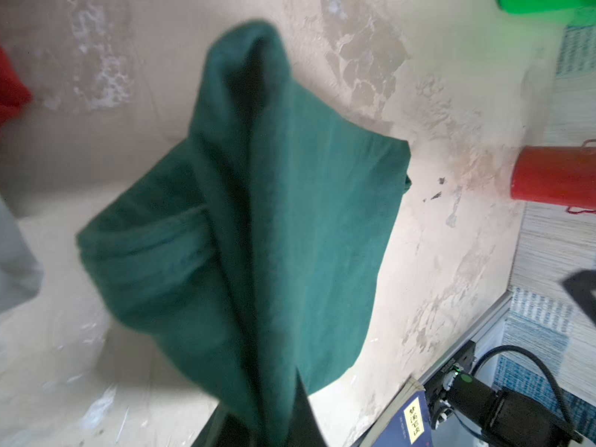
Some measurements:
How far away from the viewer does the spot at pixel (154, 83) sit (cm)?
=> 12.4
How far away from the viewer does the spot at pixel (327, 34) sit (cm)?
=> 18.4
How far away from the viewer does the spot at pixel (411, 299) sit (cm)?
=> 36.3
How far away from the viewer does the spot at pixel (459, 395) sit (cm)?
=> 47.0
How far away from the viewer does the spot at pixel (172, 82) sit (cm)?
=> 12.9
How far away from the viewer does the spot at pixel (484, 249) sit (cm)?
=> 49.0
